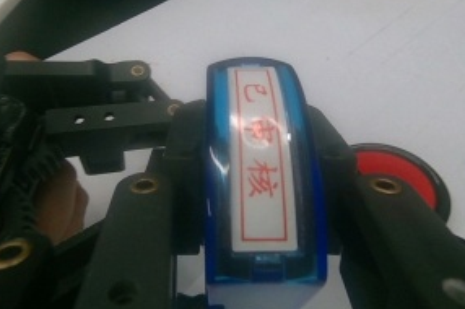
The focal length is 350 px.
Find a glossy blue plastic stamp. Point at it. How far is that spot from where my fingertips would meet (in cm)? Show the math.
Where the fingertips would meet: pixel (243, 140), depth ≈ 11.2 cm
Glossy blue plastic stamp: pixel (265, 265), depth ≈ 7.2 cm
Ahead = object depth - fingertip depth = 7.2 - 11.2 = -4.0 cm
Right of the fingertips ≈ 0.1 cm
Down from the fingertips ≈ 2.3 cm
Total distance = √(ahead² + right² + down²) = √((-4.0)² + 0.1² + 2.3²) = 4.6 cm
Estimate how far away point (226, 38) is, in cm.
37.3
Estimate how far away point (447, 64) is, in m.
0.275
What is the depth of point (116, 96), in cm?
13.9
